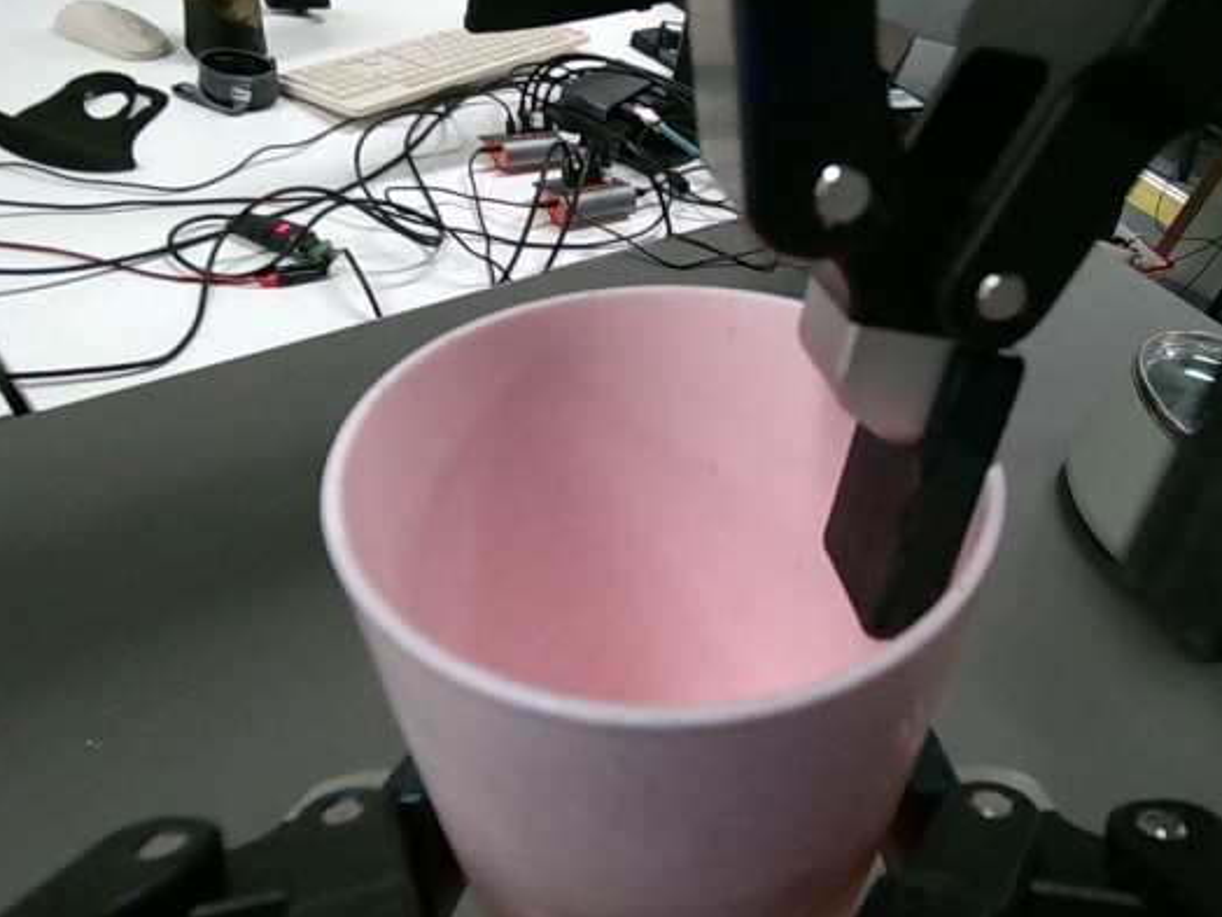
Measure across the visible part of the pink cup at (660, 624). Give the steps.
Real size ≈ 5.5 cm
Opposite edges: (360, 624), (964, 624)
Size in pixels = 964 − 360 = 604 px
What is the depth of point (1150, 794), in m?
0.603
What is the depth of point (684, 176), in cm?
103.9
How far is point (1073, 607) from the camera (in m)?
0.714
